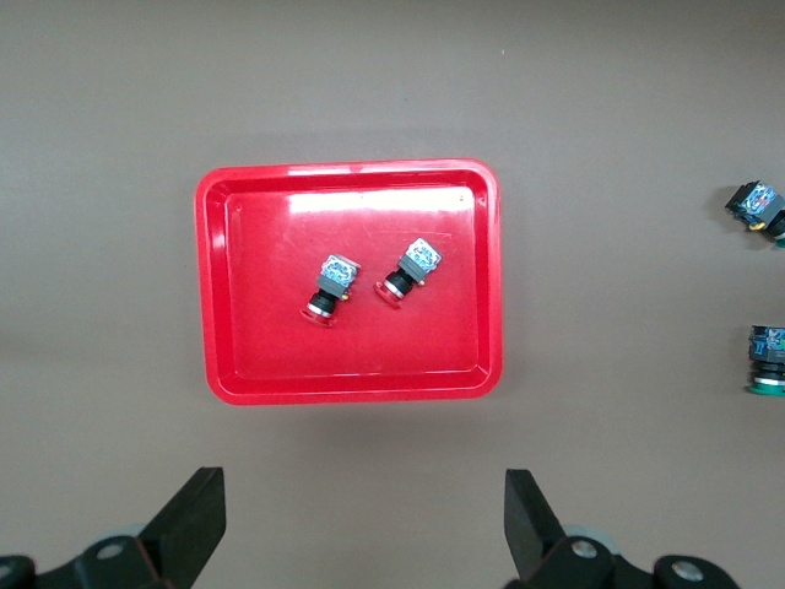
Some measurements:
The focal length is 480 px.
Q: How much space is there between your fingertips and the red tray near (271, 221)?
(a) 74.0 cm
(b) 43.0 cm
A: (b) 43.0 cm
